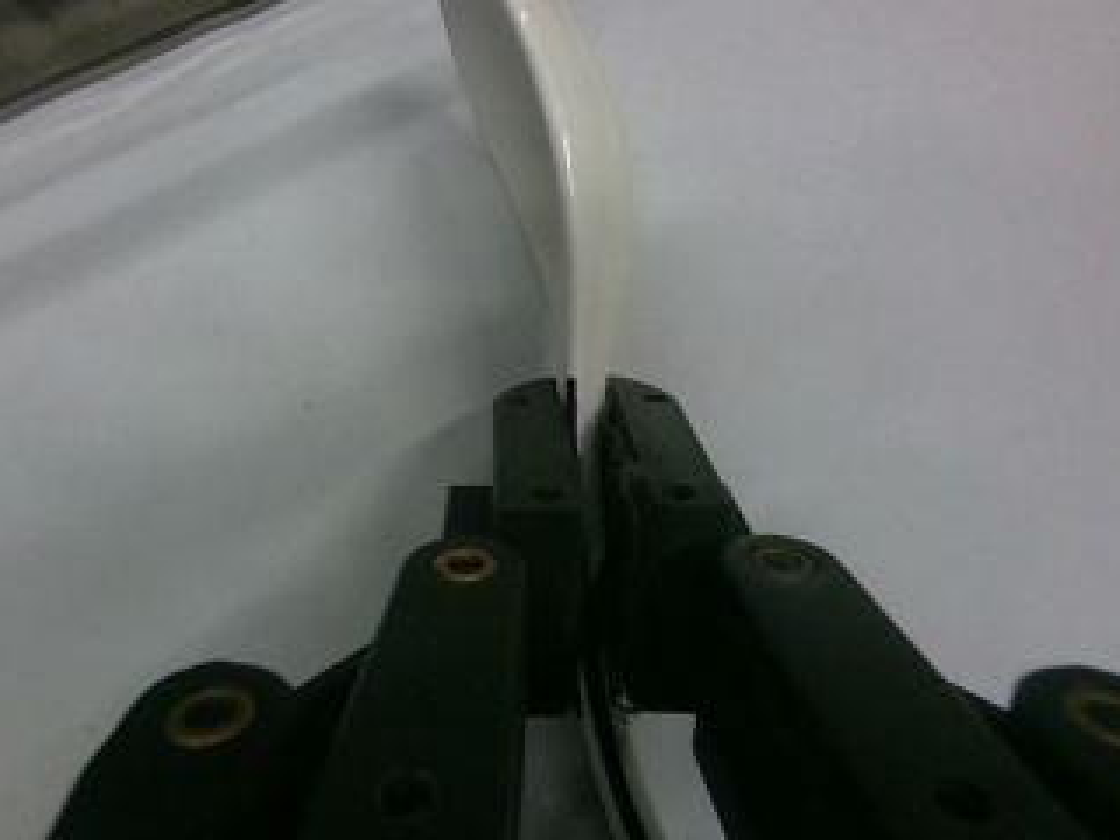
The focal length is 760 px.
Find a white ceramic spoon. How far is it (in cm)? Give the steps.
Location: (547, 110)
Endpoints: (523, 223), (627, 189)
Size in the image = √((627 - 523)² + (223 - 189)²) = 109 px
Actual size ≈ 1.5 cm
Depth = focal length × actual size / size in the image = 760 × 1.5 / 109 = 10.5 cm
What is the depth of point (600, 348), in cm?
9.7
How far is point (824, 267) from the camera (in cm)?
12.6
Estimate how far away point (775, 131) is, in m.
0.136
